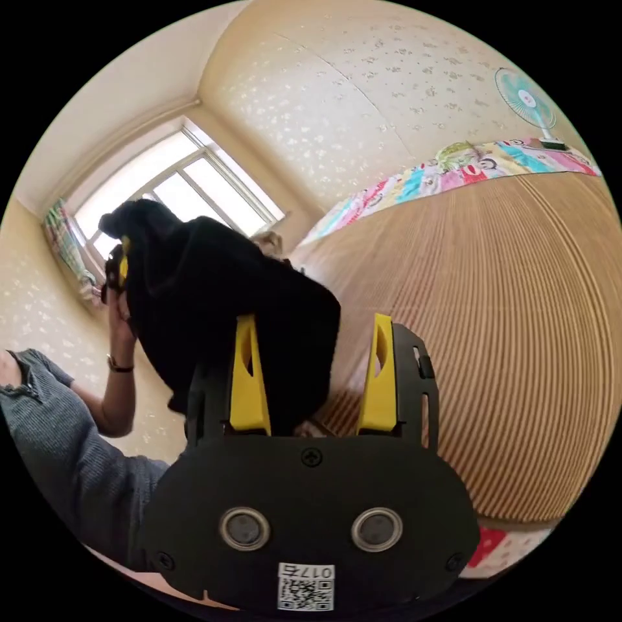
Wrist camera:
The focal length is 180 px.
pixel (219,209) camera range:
1432mm
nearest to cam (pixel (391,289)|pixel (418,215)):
Pixel (391,289)
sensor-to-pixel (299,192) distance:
1575mm
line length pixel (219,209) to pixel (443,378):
1968mm
